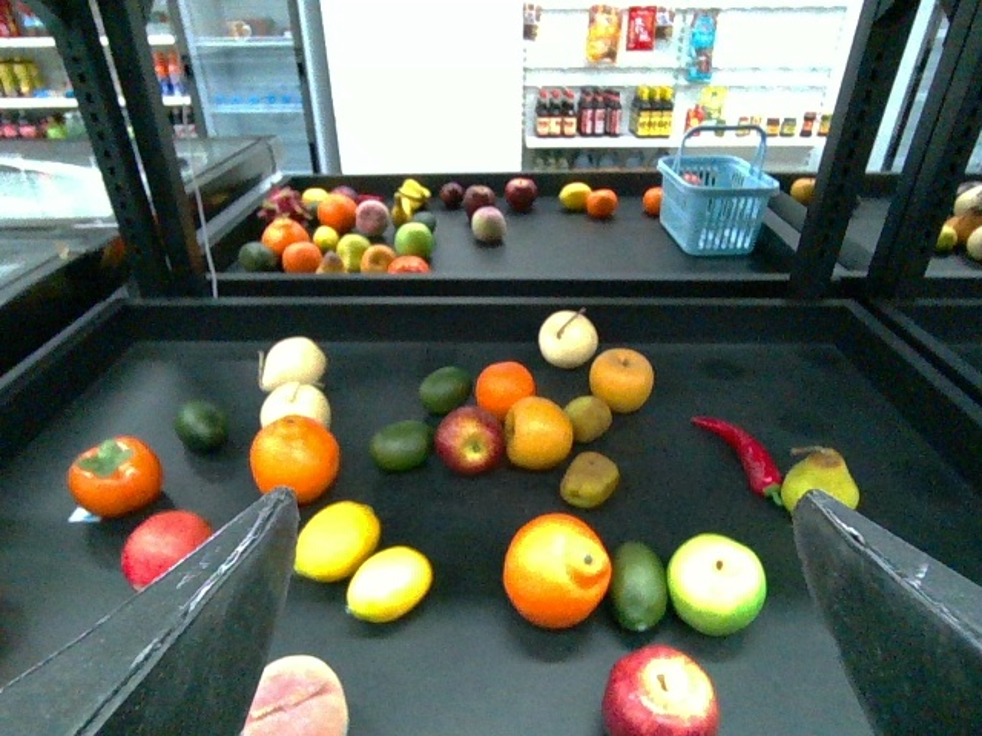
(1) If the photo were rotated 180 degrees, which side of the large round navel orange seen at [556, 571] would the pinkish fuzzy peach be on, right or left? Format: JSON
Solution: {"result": "right"}
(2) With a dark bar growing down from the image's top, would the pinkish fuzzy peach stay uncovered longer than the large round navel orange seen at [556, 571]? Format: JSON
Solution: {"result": "yes"}
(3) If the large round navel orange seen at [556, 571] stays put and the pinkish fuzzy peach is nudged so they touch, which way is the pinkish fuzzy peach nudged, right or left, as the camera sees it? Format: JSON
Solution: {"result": "right"}
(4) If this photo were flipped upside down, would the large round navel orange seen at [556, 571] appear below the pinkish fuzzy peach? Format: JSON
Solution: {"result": "yes"}
